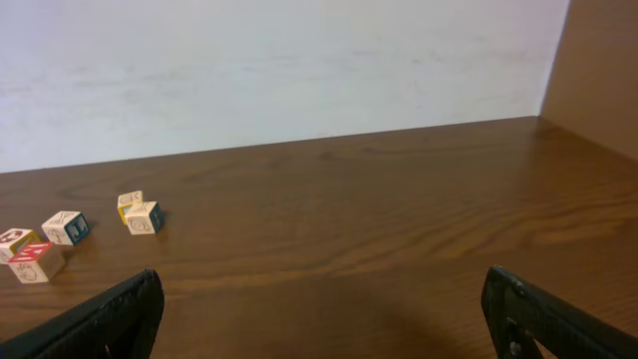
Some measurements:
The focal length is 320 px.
i need the depth for pixel column 240, row 57
(a) 52.4 centimetres
(b) 17.7 centimetres
(c) 30.4 centimetres
(d) 10.3 centimetres
=> a
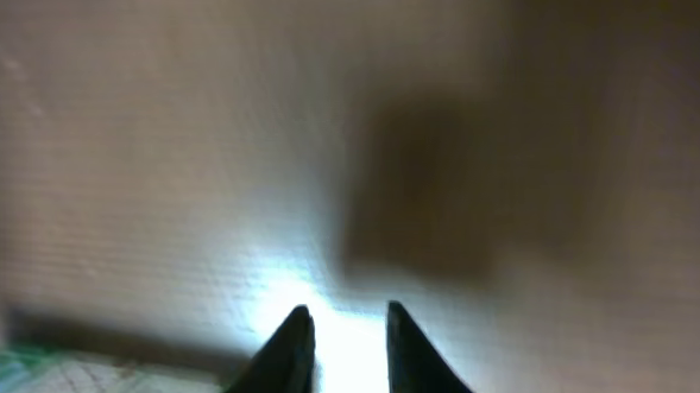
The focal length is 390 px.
i need the depth for pixel column 462, row 149
(a) 11.1 centimetres
(b) 2.3 centimetres
(c) 3.9 centimetres
(d) 6.6 centimetres
=> a
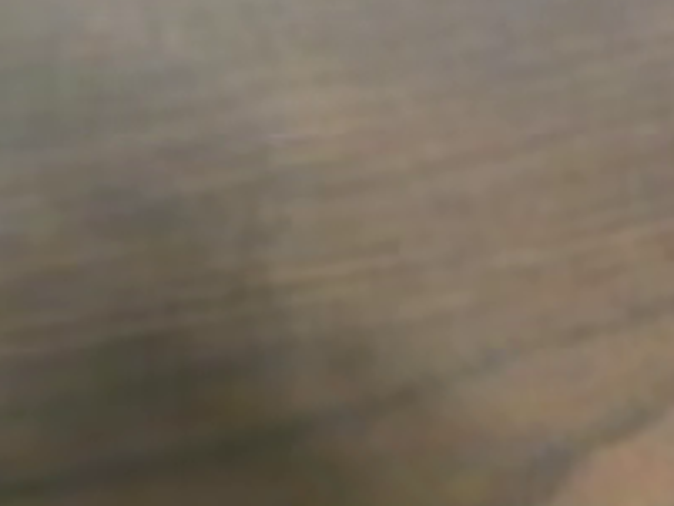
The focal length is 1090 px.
i need the depth for pixel column 253, row 316
(a) 7.5 centimetres
(b) 11.2 centimetres
(c) 25.0 centimetres
(d) 16.8 centimetres
=> c
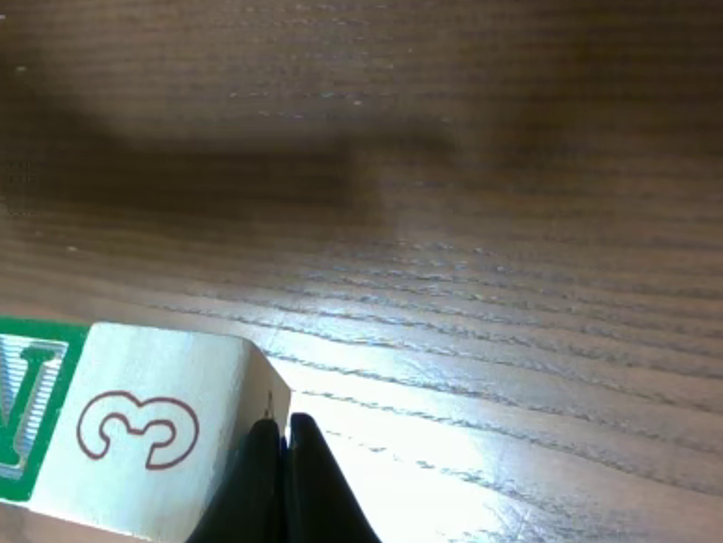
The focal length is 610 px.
i need the depth for pixel column 177, row 417
(a) 18.7 centimetres
(b) 4.1 centimetres
(c) 8.7 centimetres
=> c
